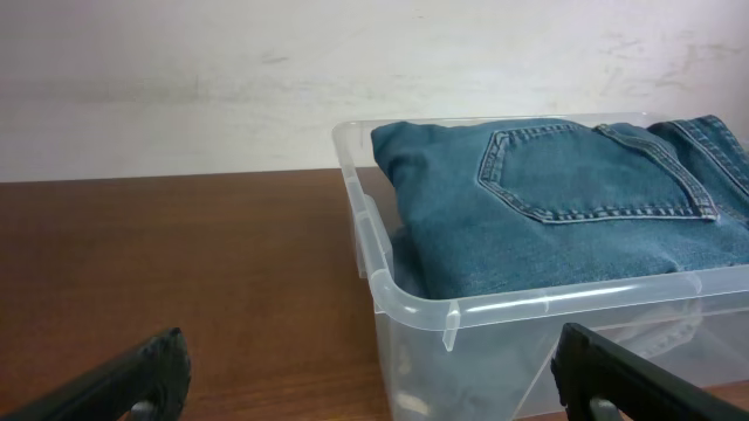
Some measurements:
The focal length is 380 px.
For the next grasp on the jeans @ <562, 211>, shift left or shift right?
right

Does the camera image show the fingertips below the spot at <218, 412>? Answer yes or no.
no

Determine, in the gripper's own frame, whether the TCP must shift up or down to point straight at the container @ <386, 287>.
down

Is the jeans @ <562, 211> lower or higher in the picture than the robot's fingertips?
higher

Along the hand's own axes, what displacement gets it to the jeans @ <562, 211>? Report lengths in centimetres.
right by 14 cm, down by 5 cm and forward by 18 cm

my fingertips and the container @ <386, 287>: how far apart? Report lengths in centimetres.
roughly 8 cm

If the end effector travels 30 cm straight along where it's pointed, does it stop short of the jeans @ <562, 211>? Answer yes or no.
no

